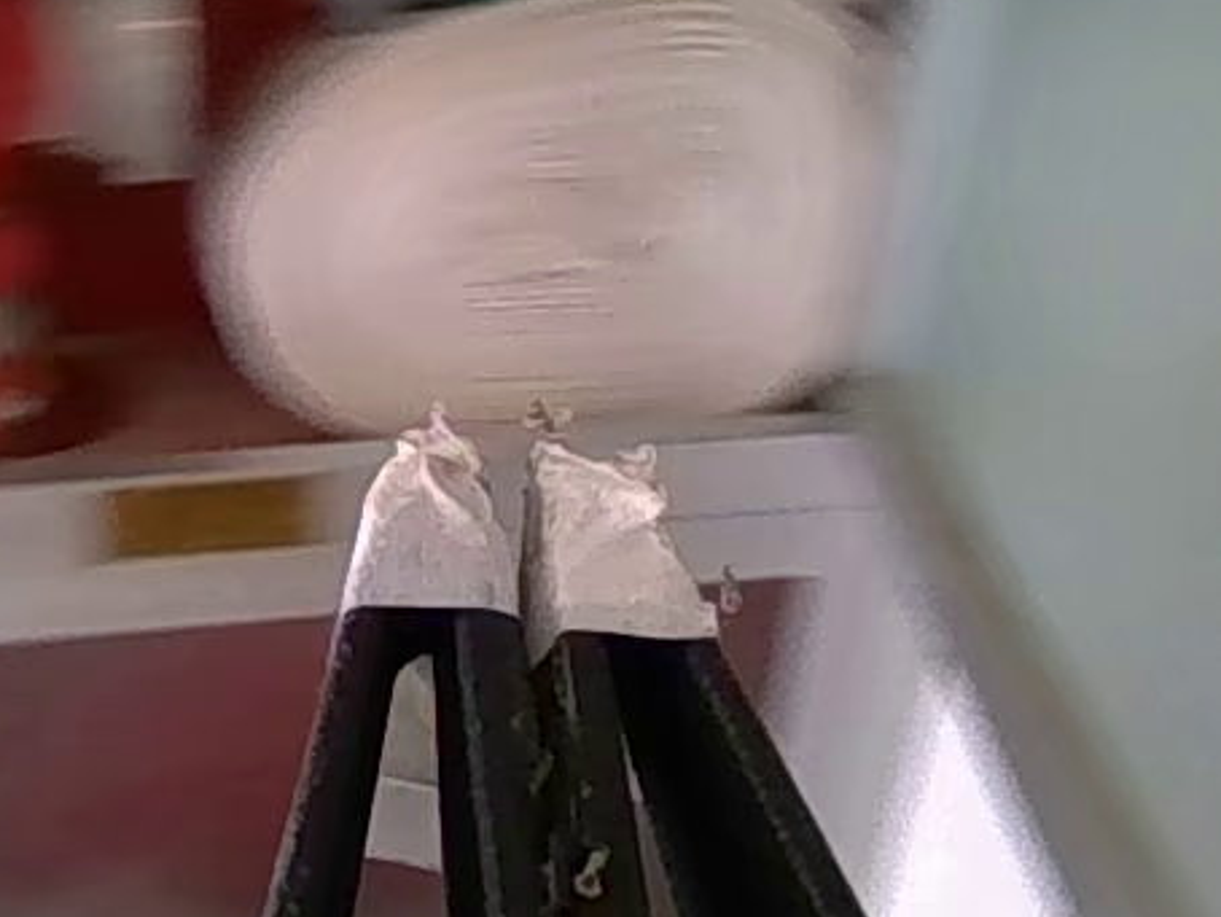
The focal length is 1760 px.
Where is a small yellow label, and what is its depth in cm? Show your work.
Position in the image: (181, 517)
Endpoints: (106, 525), (313, 510)
Size in the image = √((313 − 106)² + (525 − 510)²) = 208 px
True size ≈ 8.6 cm
Distance from the camera = focal length × true size ÷ size in the image = 1760 × 8.6 ÷ 208 = 72.8 cm
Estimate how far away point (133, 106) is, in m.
0.68
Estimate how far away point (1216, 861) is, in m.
0.48
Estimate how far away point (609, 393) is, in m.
0.76
